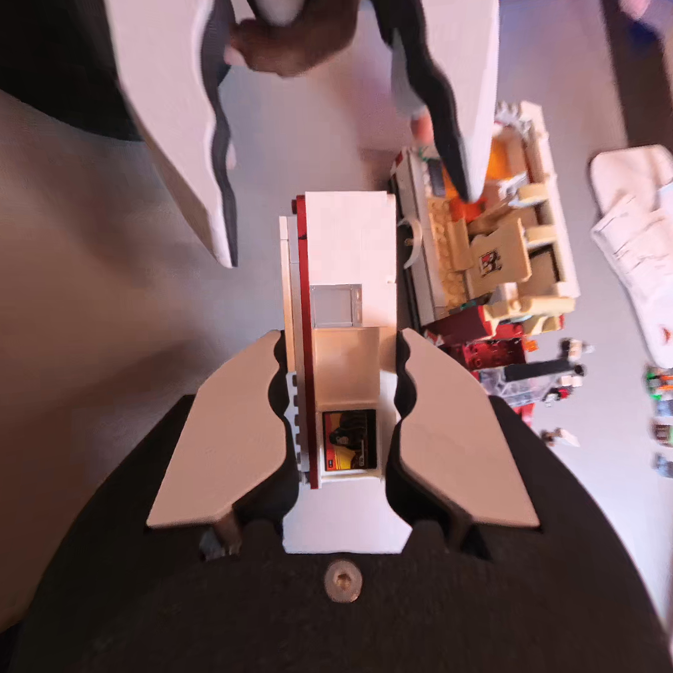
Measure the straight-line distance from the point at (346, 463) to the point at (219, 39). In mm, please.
148 mm
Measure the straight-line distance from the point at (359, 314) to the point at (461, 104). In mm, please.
72 mm
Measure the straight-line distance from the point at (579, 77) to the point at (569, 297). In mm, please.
337 mm
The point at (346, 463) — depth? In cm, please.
13.1 cm
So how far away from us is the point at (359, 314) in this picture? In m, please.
0.125 m
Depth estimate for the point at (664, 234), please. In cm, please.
33.6 cm
